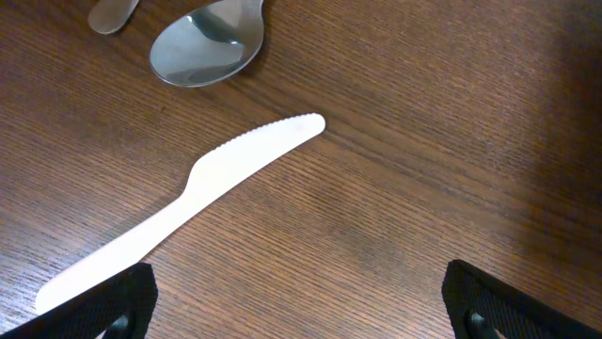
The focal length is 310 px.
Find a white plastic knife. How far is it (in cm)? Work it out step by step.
Pixel: (239, 158)
Opposite edges: (35, 304), (303, 115)
Size in the image = √((303 - 35)² + (304 - 115)²) = 328 px
Real size ≈ 17.1 cm
Distance = focal length · real size / size in the image = 310 · 17.1 / 328 = 16.2 cm
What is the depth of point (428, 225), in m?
0.160
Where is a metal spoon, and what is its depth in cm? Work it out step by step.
Pixel: (208, 45)
Opposite edges: (151, 65), (263, 25)
Size in the image = √((263 - 151)² + (65 - 25)²) = 119 px
Real size ≈ 6.0 cm
Distance = focal length · real size / size in the image = 310 · 6.0 / 119 = 15.6 cm
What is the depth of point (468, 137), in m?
0.162
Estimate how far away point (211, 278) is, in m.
0.159
